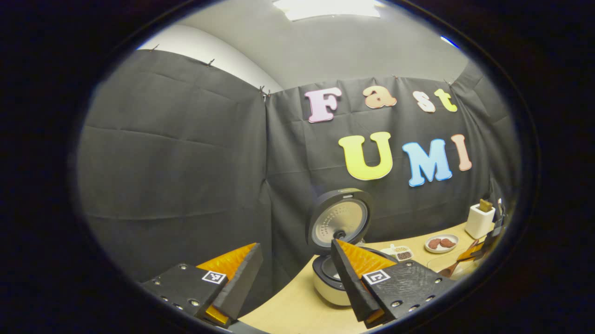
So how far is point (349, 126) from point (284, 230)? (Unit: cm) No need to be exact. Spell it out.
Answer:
One hundred centimetres.
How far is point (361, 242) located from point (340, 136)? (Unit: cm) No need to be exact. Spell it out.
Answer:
Eighty centimetres.
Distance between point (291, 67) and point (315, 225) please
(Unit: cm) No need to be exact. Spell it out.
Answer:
Three hundred forty-six centimetres.
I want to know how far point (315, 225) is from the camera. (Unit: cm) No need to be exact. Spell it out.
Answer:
Forty-four centimetres.
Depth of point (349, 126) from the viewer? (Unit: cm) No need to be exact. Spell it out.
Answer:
One hundred centimetres.
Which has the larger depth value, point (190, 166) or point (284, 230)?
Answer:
Point (284, 230).
